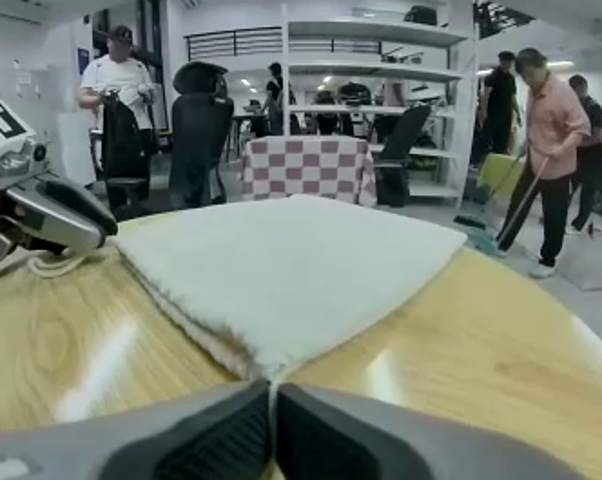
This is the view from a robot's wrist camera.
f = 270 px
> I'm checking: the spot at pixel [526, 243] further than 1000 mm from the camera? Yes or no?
Yes
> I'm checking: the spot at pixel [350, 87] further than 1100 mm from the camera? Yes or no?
Yes
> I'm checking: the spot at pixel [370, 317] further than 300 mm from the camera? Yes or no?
No
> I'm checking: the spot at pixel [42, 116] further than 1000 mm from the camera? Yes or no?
Yes
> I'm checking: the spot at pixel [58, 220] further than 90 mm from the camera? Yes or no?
Yes
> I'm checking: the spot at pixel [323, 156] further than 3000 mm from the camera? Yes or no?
No
